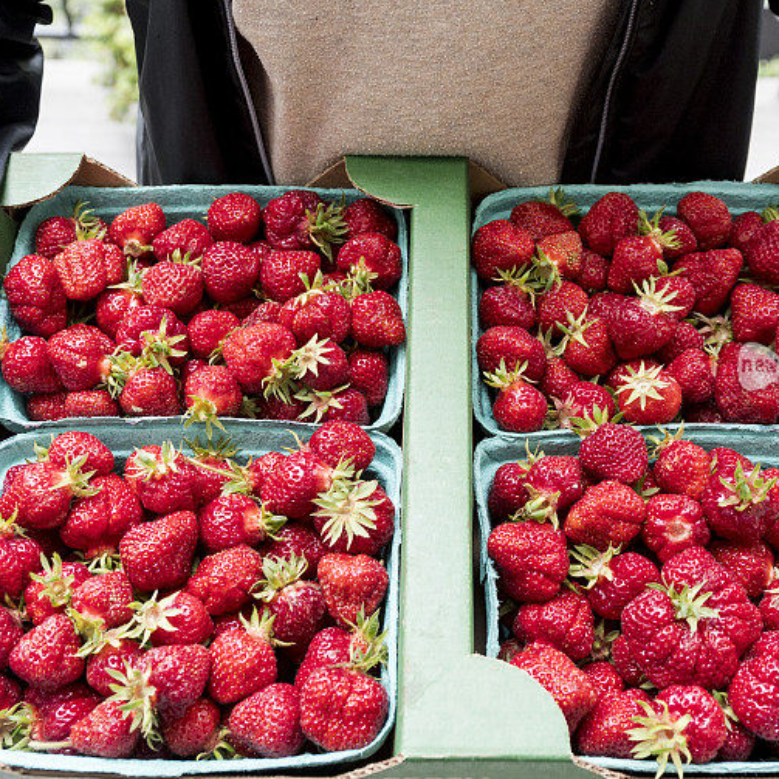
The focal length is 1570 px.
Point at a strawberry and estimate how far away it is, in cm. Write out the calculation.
Pixel: (688, 624)
Edge pixels: (618, 668), (737, 584)
Span in pixels = √((737 - 618)² + (668 - 584)²) = 146 px
Real span ≈ 5.8 cm
Distance from the camera = focal length · real span / span in pixels = 1570 · 5.8 / 146 = 62.4 cm
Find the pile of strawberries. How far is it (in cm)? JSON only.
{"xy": [177, 601], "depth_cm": 62.0}
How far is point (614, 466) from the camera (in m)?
0.660
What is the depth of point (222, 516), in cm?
64.3
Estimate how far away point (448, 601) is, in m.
0.611
